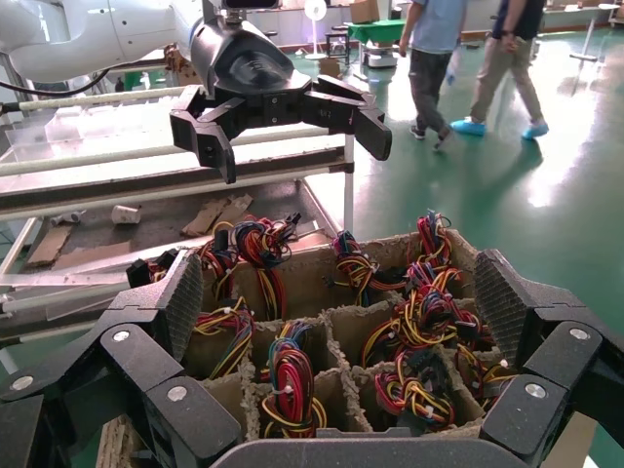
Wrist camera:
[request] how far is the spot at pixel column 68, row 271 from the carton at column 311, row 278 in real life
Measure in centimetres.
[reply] 115.9 cm.
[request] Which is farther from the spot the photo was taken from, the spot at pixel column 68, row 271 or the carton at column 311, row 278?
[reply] The spot at pixel column 68, row 271.
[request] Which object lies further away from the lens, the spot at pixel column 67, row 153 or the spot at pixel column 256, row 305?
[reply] The spot at pixel column 67, row 153.
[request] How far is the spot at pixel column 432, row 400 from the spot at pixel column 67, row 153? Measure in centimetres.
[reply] 132.2 cm.
